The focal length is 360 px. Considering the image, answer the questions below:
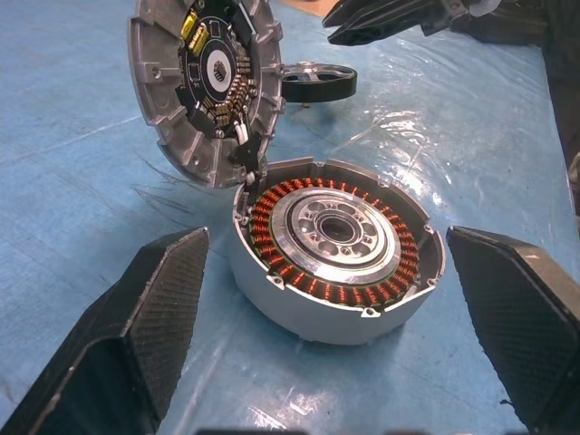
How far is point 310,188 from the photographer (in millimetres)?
167

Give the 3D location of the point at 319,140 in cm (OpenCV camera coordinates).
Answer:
(2.1, -5.8, 26.9)

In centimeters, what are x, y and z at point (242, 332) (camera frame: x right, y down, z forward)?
(-2.0, 4.5, 14.2)

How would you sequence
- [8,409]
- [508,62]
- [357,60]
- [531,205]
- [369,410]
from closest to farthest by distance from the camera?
[8,409] → [369,410] → [531,205] → [357,60] → [508,62]

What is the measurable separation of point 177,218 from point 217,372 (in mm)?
78

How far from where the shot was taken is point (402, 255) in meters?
0.151

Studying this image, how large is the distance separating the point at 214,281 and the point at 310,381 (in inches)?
2.28

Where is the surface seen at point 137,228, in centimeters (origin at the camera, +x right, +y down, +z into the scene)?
(-7.2, 0.5, 16.6)

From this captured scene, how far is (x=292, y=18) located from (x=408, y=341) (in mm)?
479

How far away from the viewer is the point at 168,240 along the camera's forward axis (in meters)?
0.085

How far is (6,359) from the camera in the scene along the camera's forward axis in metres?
0.115

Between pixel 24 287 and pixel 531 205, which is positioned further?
pixel 531 205

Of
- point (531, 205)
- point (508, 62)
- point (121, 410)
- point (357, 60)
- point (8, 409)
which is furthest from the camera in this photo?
point (508, 62)

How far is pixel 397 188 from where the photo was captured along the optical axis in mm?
177

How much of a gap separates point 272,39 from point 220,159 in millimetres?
62

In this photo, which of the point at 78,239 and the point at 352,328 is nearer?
the point at 352,328

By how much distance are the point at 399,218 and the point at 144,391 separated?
133mm

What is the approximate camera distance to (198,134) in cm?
12.3

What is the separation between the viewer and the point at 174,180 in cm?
19.1

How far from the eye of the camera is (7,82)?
9.39 inches

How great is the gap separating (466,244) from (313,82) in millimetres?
206

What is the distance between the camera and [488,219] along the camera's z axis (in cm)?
24.6

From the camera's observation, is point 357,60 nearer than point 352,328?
No
